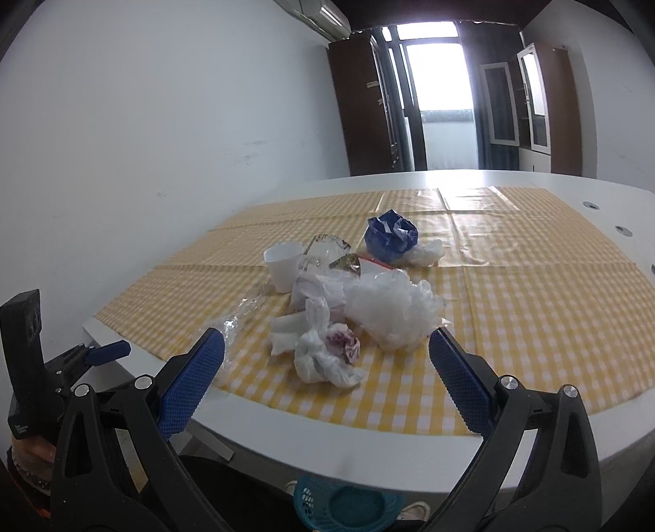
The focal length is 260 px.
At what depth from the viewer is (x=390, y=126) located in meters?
2.155

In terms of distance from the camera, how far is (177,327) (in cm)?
35.1

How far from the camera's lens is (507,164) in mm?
2407

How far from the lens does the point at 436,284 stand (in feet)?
1.082

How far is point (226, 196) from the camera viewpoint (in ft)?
3.211

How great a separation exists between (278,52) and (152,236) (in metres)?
1.412

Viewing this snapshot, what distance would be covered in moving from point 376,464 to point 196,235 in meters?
0.912

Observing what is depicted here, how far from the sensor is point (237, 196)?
3.431ft

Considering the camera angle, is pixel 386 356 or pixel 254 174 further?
pixel 254 174

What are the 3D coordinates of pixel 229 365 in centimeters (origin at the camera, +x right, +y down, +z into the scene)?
(-11.5, 11.8, 26.9)

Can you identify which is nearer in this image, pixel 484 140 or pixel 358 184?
pixel 358 184

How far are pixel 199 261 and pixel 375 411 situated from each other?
1.830ft

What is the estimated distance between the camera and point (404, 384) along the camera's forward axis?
208mm

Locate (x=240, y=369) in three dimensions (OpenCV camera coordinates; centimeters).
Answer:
(-9.9, 11.8, 26.2)

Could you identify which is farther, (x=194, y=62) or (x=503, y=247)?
(x=194, y=62)

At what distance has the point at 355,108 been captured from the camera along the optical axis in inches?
82.36

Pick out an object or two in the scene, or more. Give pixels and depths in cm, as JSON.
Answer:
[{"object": "knotted tissue wad", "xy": [328, 355], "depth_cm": 21.4}]

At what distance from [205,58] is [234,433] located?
1.259m
